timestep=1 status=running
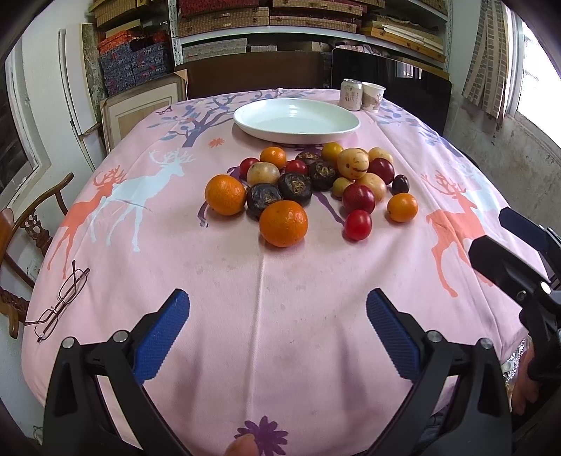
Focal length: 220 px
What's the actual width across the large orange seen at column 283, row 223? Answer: 0.046 m.
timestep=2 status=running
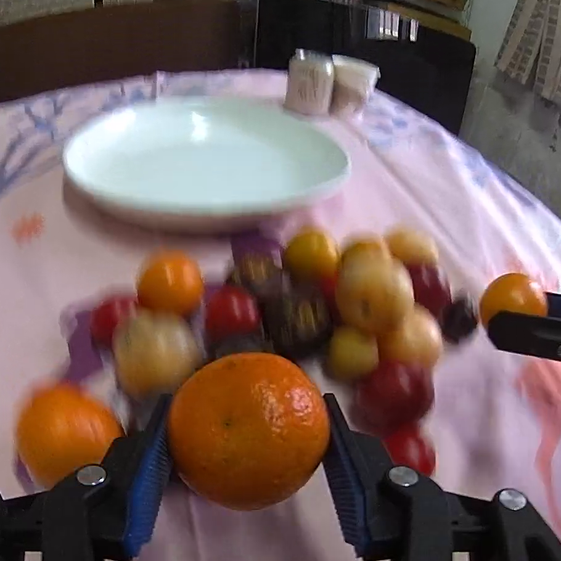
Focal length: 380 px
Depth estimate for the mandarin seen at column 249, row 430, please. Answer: 0.089 m.
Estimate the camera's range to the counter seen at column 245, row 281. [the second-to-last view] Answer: 0.188 m.
